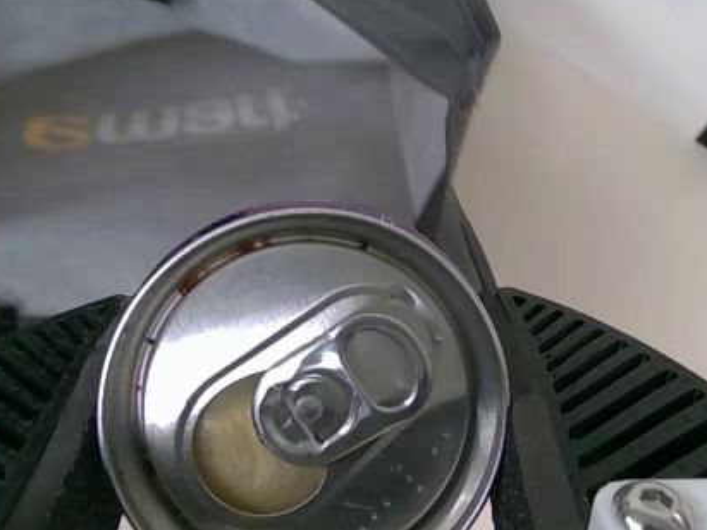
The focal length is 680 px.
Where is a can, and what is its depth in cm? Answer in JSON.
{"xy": [303, 384], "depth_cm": 9.1}
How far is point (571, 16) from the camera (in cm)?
46.8
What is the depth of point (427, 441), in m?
0.093
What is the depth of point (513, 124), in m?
0.477
